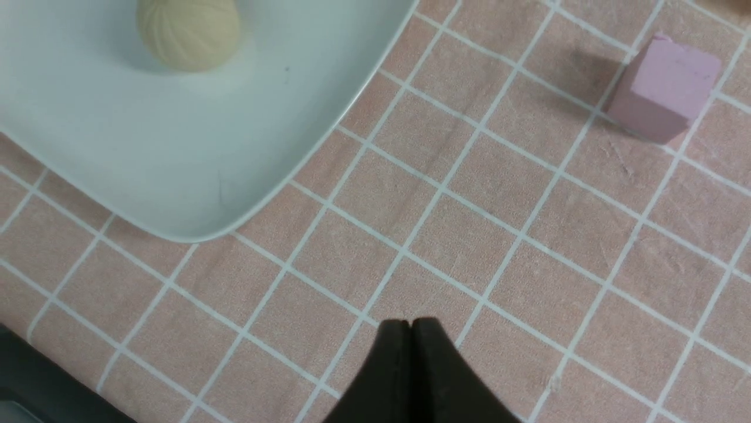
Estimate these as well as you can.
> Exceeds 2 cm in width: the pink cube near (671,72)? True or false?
True
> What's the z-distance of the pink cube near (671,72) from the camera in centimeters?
25.4
